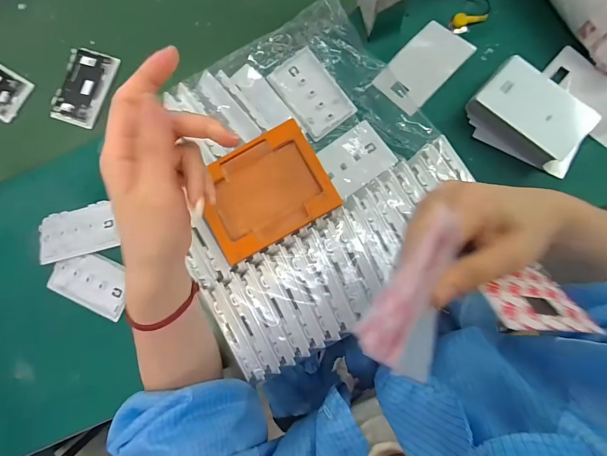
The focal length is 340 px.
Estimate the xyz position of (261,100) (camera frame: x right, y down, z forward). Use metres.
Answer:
(-0.053, -0.156, 0.422)

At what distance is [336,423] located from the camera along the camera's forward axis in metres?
0.273

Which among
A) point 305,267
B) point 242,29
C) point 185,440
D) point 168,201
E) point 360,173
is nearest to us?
point 168,201

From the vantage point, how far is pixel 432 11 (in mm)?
420

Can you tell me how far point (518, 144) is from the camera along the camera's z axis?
0.377m

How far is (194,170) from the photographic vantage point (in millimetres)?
218

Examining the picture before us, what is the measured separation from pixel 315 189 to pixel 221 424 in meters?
0.235

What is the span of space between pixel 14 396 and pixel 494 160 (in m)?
0.678

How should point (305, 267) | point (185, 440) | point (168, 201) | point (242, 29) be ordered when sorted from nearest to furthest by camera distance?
1. point (168, 201)
2. point (185, 440)
3. point (305, 267)
4. point (242, 29)

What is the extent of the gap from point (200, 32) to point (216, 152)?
8.03 inches

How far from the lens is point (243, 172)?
0.367 metres

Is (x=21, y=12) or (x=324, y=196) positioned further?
(x=21, y=12)

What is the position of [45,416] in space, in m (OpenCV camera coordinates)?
(-0.361, 0.263, 0.449)

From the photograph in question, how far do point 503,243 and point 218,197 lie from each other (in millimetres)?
266

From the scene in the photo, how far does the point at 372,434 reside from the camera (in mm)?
273

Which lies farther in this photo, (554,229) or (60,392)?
(60,392)

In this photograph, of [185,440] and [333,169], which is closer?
[185,440]

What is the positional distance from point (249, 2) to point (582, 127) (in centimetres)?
41.5

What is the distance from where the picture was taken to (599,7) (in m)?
0.339

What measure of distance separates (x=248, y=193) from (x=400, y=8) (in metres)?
0.277

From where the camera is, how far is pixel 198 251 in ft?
1.186

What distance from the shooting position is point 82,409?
0.475 m

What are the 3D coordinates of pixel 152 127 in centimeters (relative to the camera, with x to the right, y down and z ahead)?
(-8.5, -5.6, 18.8)
